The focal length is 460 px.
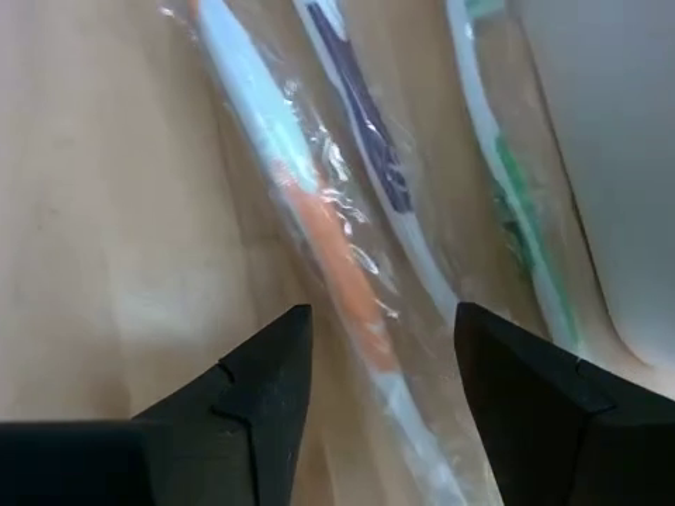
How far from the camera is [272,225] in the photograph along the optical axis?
0.406 ft

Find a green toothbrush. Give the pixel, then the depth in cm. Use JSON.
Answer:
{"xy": [513, 211], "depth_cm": 12.7}

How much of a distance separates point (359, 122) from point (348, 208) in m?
0.024

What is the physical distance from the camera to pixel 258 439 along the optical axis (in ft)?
0.209

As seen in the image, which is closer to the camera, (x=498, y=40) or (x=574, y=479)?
(x=574, y=479)

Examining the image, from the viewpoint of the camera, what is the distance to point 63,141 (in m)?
0.120

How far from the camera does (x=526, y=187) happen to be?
13.0 cm

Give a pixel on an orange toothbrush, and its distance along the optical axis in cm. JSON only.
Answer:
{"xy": [324, 267], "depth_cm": 12.3}

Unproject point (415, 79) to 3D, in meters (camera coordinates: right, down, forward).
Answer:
(0.023, -0.051, 0.134)

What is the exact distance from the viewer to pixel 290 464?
83 mm

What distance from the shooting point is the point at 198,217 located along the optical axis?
122 millimetres

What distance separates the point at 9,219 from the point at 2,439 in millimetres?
101

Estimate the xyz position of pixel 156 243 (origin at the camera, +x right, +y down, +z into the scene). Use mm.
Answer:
(-47, -2, 120)

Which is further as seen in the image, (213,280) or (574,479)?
(213,280)

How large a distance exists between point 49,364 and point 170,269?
3.6 centimetres

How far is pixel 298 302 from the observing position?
0.122m

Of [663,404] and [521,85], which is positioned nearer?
[663,404]

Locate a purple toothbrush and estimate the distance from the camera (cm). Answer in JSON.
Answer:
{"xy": [360, 104], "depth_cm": 12.8}

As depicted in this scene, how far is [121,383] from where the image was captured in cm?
11.5
